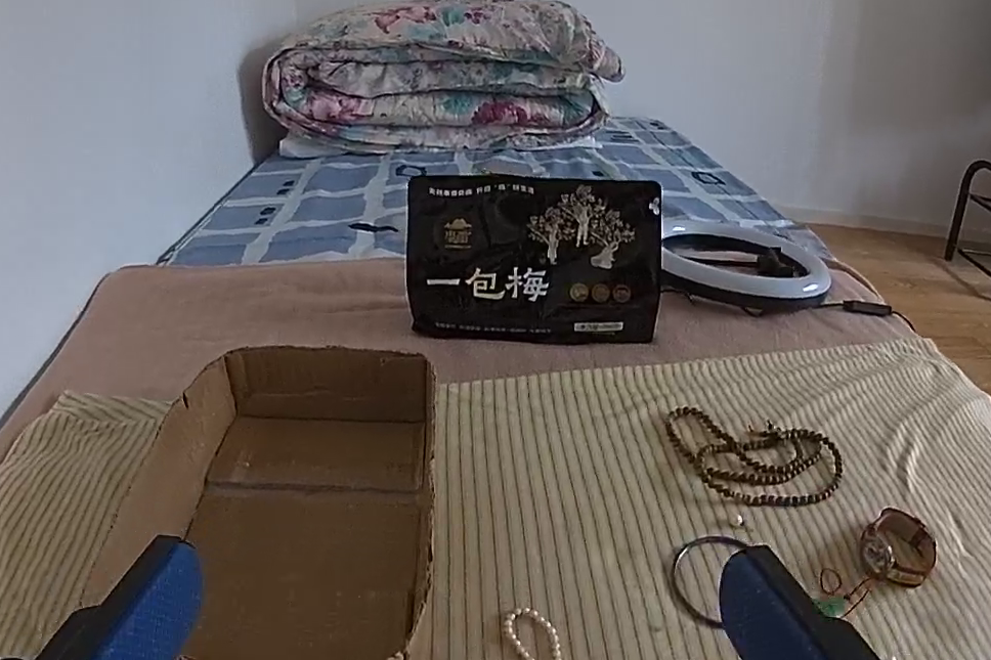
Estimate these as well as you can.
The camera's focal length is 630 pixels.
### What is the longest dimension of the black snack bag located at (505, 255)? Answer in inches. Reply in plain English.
Based on the photo, the length of the black snack bag located at (505, 255) is estimated at 9.2 in.

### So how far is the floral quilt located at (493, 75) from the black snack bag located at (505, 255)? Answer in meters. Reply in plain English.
A string stretched from the floral quilt located at (493, 75) to the black snack bag located at (505, 255) would measure 0.797 m.

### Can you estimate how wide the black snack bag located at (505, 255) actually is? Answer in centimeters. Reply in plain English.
From the image, the width of the black snack bag located at (505, 255) is estimated at 15.0 cm.

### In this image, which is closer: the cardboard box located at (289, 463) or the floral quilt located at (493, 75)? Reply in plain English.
Of the floral quilt located at (493, 75) and the cardboard box located at (289, 463), the one nearer the lens is the cardboard box.

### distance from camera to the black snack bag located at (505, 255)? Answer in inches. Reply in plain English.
The distance from the camera to the black snack bag located at (505, 255) is 22.5 in.

